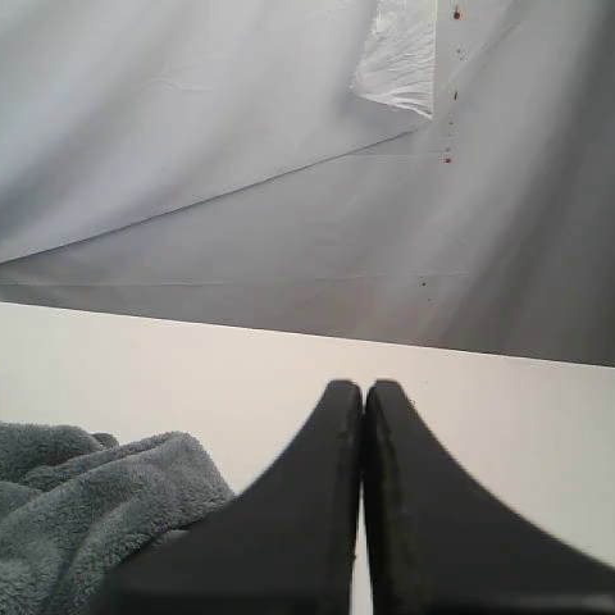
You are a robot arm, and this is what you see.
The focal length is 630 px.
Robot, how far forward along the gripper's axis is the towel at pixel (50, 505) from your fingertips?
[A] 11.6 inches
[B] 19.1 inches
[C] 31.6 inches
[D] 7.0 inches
[D]
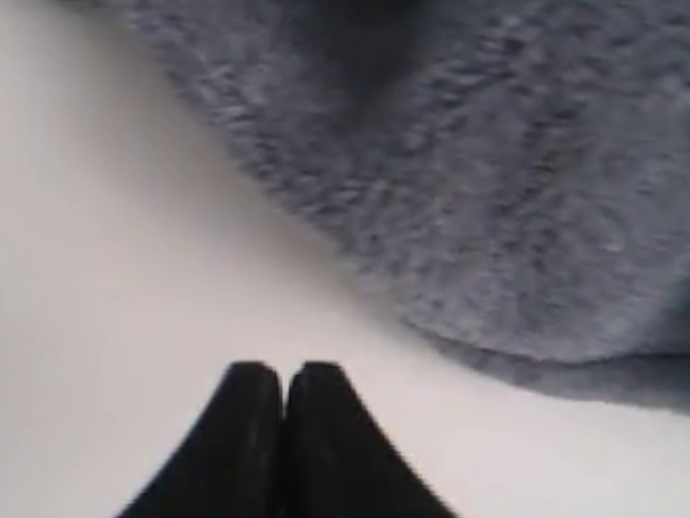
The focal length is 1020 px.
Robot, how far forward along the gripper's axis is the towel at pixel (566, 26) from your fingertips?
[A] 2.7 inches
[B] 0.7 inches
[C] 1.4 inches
[C]
